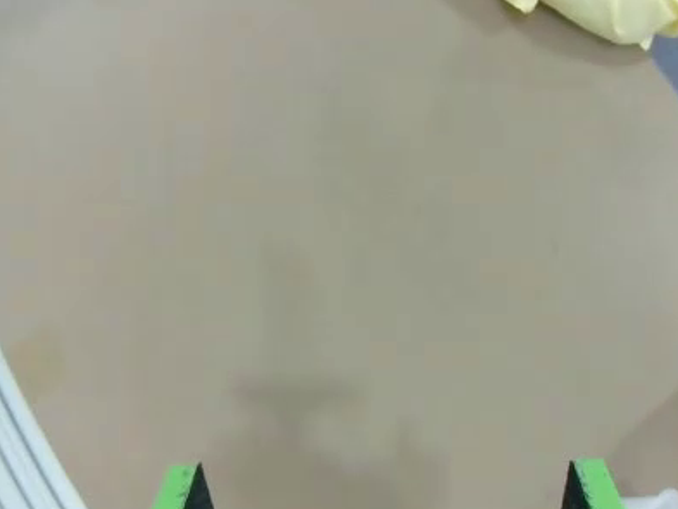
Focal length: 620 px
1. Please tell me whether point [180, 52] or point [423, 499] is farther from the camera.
It would be point [180, 52].
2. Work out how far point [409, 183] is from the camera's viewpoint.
Approximately 46.0 cm.
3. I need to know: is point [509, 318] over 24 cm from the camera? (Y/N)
Y
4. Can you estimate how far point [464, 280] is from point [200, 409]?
Approximately 20.6 cm.
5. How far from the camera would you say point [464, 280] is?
44.4 cm, roughly.
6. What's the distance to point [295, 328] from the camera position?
42.6 cm.
